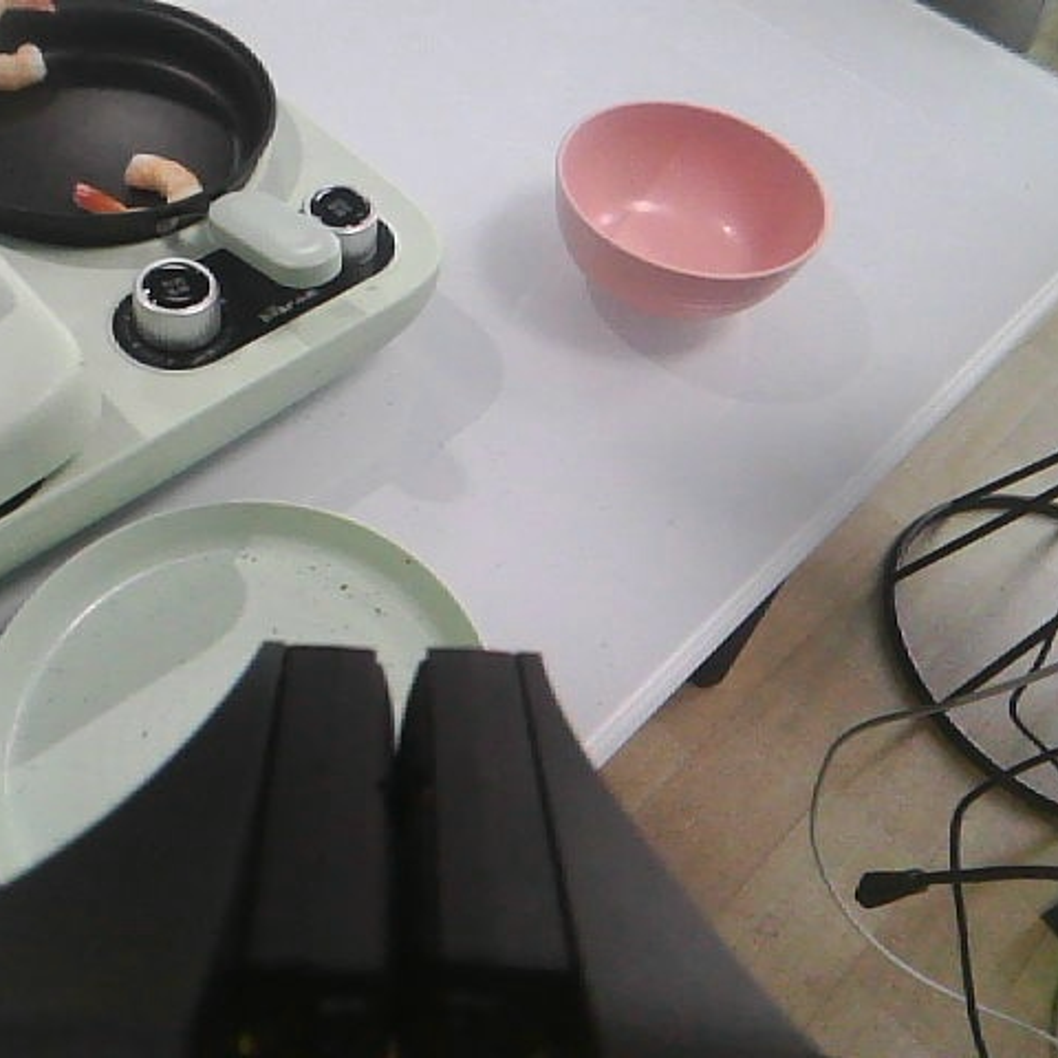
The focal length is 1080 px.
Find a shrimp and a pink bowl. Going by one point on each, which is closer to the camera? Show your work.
Shrimp: pixel (159, 175), depth ~ 48.6 cm
Pink bowl: pixel (693, 214), depth ~ 58.8 cm
Compare the depths: 48.6 < 58.8
Closer: shrimp
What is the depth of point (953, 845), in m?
1.228
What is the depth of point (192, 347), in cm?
42.6
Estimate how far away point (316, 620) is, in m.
0.427
